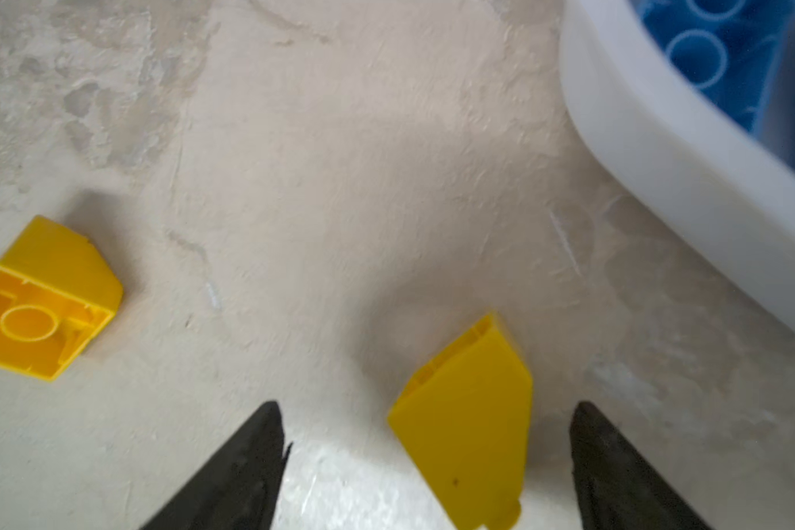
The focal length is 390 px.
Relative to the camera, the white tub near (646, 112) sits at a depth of 51 millimetres.
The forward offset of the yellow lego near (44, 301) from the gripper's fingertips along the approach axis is 34 millimetres.
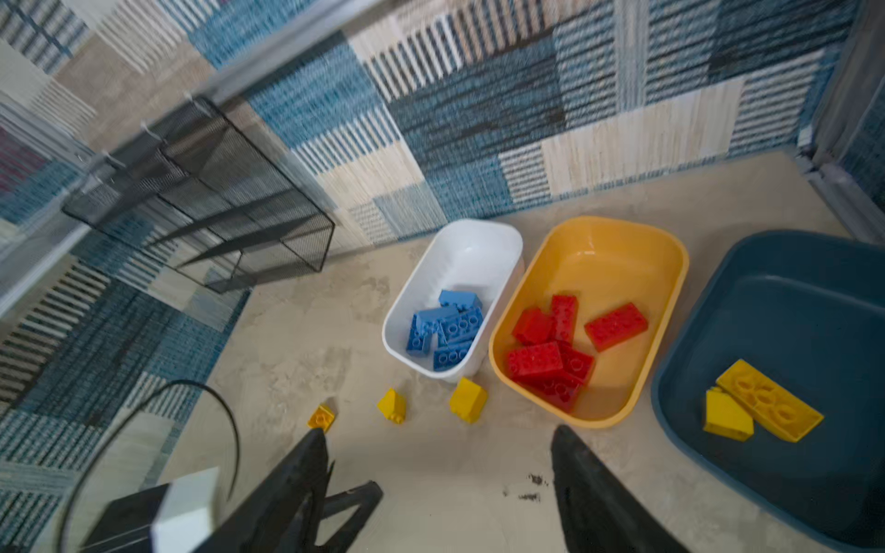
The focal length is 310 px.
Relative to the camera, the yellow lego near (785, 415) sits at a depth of 280 millimetres.
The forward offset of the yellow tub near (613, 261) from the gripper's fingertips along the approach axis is 339 millimetres.
